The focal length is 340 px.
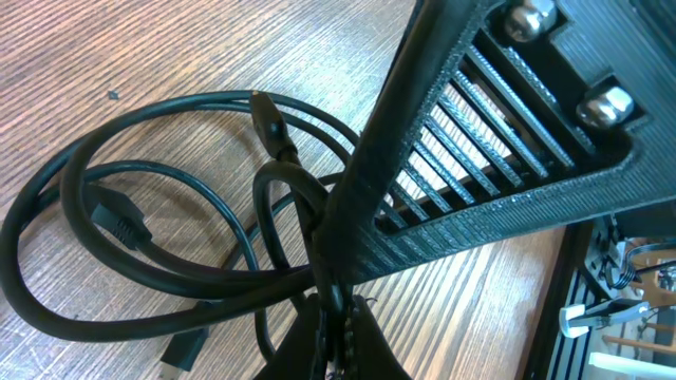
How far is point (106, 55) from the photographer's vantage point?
0.175 meters

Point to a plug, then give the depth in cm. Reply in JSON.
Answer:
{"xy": [116, 224], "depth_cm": 13.6}

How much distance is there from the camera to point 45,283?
14.9 centimetres

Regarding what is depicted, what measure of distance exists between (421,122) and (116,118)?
0.489 ft

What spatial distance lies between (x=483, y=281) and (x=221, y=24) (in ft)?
0.924

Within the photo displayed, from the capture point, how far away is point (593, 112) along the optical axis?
0.189 ft

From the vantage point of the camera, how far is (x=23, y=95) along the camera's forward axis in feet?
0.511

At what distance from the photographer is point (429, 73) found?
6.1cm

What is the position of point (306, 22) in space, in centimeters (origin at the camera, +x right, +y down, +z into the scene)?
(-2.3, -12.1, 24.4)

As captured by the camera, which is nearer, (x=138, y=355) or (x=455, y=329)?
(x=138, y=355)

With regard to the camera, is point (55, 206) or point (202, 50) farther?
point (202, 50)

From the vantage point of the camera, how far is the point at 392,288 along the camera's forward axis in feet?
0.803

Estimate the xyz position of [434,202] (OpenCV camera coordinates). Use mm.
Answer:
(21, 2, 74)

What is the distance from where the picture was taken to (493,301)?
0.983 feet

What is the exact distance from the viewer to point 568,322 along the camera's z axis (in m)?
0.321

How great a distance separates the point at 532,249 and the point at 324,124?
25.2 centimetres

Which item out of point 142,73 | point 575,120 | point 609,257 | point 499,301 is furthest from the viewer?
point 609,257

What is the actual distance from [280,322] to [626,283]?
392 millimetres
